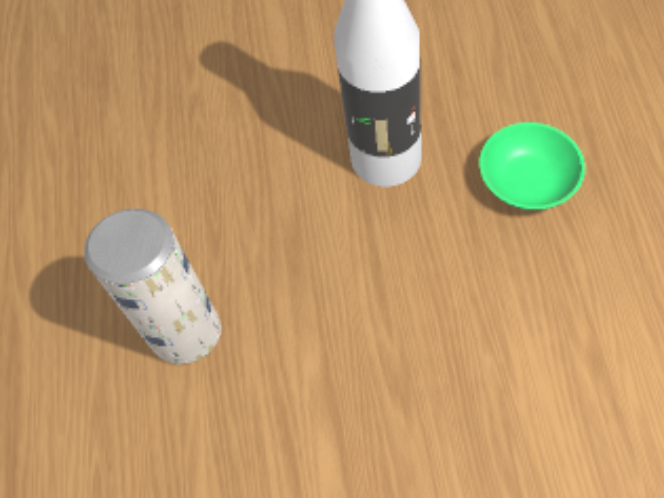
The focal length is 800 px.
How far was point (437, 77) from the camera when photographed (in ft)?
2.418

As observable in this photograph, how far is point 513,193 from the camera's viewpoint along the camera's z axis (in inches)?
26.03

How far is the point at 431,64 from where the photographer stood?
74.5 centimetres

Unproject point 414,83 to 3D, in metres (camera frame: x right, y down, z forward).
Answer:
(0.061, -0.120, 0.594)

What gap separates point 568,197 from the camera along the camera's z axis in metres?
0.630

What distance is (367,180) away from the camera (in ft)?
2.241

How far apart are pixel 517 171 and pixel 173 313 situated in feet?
1.002

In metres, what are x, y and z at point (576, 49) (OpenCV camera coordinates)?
(0.227, -0.186, 0.739)

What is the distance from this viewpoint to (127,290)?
514mm

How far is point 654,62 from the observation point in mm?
723

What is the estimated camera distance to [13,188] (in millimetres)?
716

